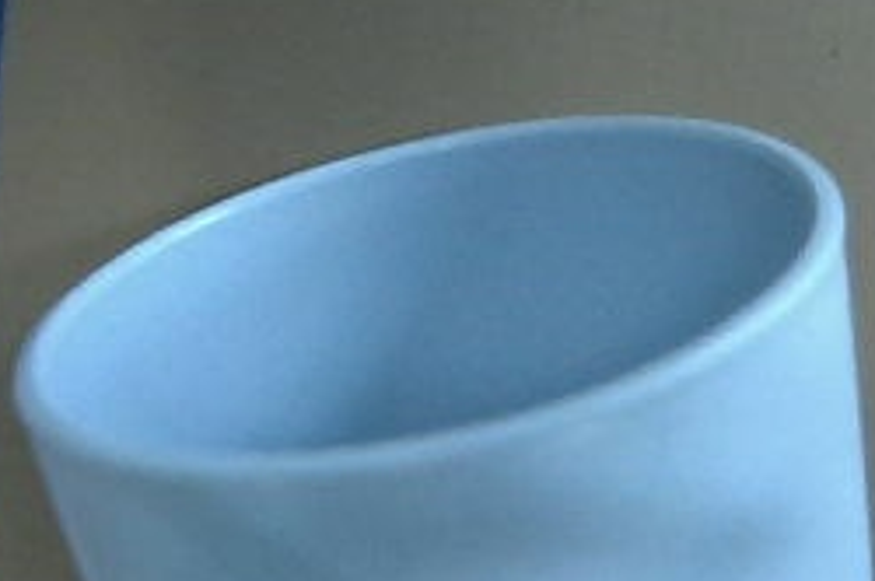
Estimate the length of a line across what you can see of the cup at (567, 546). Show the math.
Physical span ≈ 7.5 cm
Edges: (82, 575), (868, 529)
Span in the image = √((868 - 82)² + (575 - 529)²) = 787 px
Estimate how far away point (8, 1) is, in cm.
18.0
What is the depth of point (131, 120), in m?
0.185
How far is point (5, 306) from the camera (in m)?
0.185
